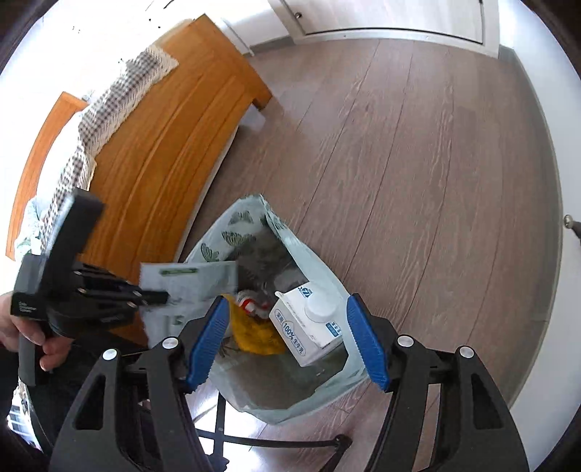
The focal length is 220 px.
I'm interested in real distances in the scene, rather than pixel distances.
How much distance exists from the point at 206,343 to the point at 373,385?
15.77 inches

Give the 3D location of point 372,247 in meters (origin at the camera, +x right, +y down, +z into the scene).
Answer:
(0.163, 0.014, 0.417)

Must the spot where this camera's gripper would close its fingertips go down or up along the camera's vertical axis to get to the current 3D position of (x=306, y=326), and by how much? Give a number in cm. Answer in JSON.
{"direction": "down", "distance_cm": 4.4}

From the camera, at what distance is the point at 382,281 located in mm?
391

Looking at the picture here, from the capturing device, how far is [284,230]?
0.236 meters

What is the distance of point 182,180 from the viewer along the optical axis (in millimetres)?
550

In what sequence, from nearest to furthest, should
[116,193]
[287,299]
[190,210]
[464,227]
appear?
1. [287,299]
2. [464,227]
3. [116,193]
4. [190,210]

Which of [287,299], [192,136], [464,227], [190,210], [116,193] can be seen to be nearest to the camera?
[287,299]

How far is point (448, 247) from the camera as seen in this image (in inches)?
13.51

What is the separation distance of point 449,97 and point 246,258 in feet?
2.141

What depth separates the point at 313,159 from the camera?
53.7 centimetres

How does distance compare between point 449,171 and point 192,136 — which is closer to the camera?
point 449,171

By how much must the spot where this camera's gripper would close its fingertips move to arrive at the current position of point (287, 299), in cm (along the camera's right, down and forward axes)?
(-0.3, 2.3, 9.1)

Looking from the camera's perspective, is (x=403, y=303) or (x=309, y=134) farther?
(x=309, y=134)

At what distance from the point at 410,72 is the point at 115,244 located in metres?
0.963

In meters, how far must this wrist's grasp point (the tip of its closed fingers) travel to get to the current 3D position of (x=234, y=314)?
0.224

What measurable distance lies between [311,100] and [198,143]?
373mm

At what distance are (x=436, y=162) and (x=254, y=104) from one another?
614 millimetres

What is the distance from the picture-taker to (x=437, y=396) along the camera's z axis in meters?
0.271

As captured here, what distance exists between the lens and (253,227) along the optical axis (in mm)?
305

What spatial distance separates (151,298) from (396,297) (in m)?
0.387

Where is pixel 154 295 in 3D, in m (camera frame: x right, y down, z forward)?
(-0.147, 0.060, 0.208)

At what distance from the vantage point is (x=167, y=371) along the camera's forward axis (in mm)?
57

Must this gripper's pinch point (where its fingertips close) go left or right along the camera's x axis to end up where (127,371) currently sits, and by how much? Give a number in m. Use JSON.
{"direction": "left", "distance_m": 0.061}

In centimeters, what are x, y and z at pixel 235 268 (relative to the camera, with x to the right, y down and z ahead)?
(-8.8, 4.6, 35.9)

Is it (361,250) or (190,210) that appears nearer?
(361,250)

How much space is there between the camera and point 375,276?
15.72 inches
